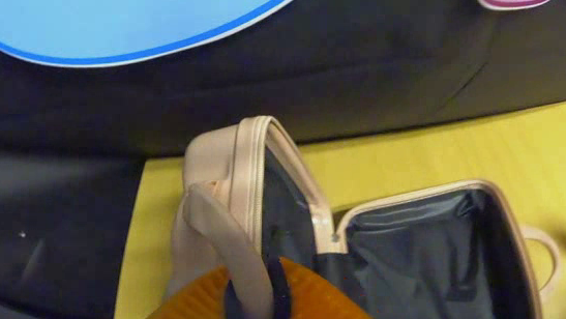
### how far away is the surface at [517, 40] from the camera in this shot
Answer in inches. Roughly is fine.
11 inches

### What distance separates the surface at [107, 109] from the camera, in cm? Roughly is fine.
31 centimetres

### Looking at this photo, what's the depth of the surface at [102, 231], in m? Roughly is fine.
0.58 metres

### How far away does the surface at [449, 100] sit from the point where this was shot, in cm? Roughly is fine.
41 centimetres

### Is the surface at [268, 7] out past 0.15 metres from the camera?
yes

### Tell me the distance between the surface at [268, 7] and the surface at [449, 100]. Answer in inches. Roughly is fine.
12 inches

